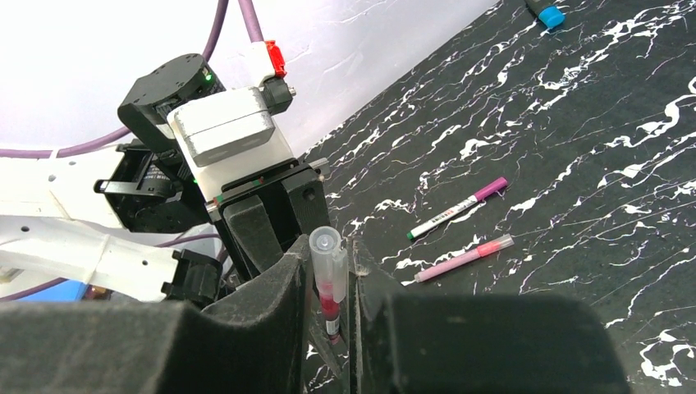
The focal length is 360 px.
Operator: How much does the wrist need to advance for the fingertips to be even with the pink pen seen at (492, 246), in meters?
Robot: 0.134 meters.
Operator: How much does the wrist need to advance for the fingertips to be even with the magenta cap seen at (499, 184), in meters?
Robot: 0.214 meters.
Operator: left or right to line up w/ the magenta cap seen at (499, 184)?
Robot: Right.
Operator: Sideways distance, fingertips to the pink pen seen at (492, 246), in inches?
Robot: 6.8 inches to the right.
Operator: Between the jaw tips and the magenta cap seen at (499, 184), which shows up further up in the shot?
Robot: The magenta cap seen at (499, 184).
